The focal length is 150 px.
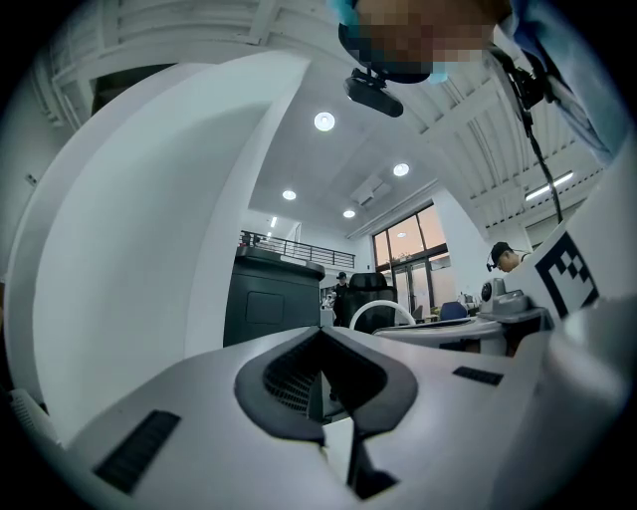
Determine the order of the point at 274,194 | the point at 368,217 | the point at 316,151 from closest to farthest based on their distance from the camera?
the point at 316,151, the point at 274,194, the point at 368,217

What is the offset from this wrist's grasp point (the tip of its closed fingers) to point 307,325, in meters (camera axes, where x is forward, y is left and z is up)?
(0.548, 0.063, -0.275)

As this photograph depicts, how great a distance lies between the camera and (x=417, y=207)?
15.942 ft

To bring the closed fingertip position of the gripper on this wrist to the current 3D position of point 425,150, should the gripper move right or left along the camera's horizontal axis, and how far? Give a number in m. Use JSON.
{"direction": "right", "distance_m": 1.148}

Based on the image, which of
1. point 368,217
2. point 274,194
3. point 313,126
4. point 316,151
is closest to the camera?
point 313,126

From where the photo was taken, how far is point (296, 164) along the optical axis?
442.5cm

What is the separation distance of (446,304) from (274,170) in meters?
5.71

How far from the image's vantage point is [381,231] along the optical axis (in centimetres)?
655.8

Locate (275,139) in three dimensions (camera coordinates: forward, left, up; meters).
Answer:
(3.620, 1.258, 3.322)

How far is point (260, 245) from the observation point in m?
5.82

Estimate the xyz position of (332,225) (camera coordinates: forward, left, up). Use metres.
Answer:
(7.215, -0.690, 1.430)

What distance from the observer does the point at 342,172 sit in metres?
4.65

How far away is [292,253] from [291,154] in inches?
145.47

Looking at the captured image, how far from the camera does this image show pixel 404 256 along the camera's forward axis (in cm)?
530.0

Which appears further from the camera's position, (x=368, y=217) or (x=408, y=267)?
(x=368, y=217)

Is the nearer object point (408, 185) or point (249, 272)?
point (249, 272)

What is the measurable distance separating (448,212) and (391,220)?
2.23 metres

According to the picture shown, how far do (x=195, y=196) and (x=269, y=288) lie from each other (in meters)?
0.53

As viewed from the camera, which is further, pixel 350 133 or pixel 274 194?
pixel 274 194

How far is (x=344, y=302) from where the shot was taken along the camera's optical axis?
130.3 centimetres

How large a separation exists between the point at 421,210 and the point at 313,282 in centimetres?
601.8

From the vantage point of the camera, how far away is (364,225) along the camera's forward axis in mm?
6355

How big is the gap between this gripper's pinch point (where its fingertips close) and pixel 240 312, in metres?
0.51

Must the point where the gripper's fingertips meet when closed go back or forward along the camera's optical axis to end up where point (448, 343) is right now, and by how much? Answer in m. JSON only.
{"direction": "back", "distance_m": 0.041}

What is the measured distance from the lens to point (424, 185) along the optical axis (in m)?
4.29

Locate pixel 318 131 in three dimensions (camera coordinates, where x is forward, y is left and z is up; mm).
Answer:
(3451, -5, 3387)

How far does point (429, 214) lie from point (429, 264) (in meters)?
1.82
